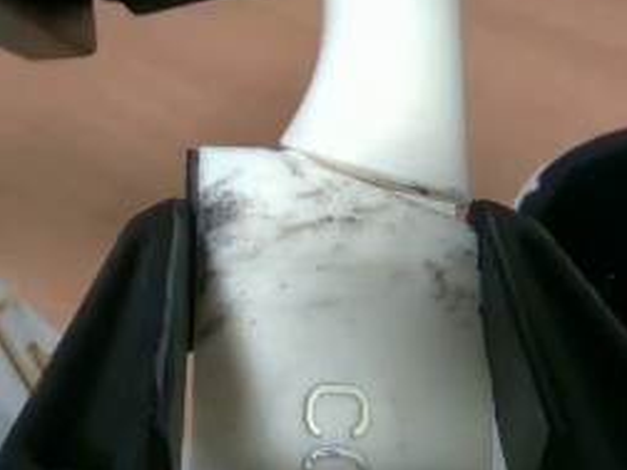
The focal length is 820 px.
So how much further back is the white utensil at pixel (389, 26) than point (419, 448), then?
=> With point (419, 448) set to zero depth, the white utensil at pixel (389, 26) sits at 2.7 cm.
The cream spatula at pixel (339, 374) from the white utensil at pixel (389, 26), distance?
=> Taking depth into account, the cream spatula at pixel (339, 374) and the white utensil at pixel (389, 26) are 6.4 cm apart.
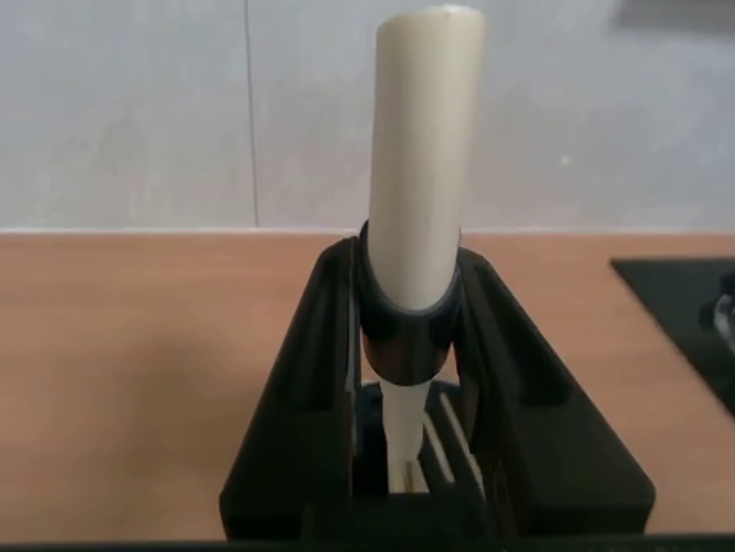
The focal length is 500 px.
So how much further back is point (484, 230) than point (5, 351), then?
=> With point (5, 351) set to zero depth, point (484, 230) sits at 29.1 cm.
Point (484, 230) from point (512, 246), distance?
=> Taking depth into account, point (484, 230) and point (512, 246) are 5.2 cm apart.
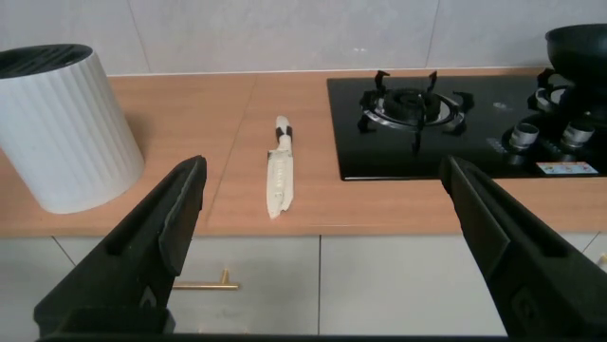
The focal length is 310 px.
Point (315, 171) from the knife at pixel (281, 178), distance?
=> Taking depth into account, point (315, 171) and the knife at pixel (281, 178) are 6.0 cm apart.
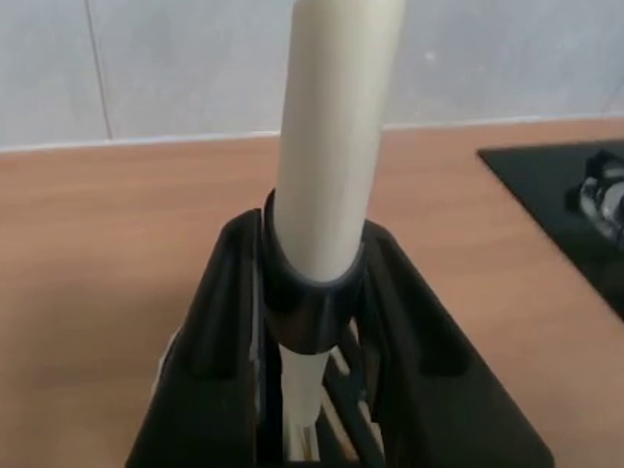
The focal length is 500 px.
Point (461, 225) from point (101, 263), distance?
=> Taking depth into account, point (461, 225) and point (101, 263) are 41.6 cm apart.
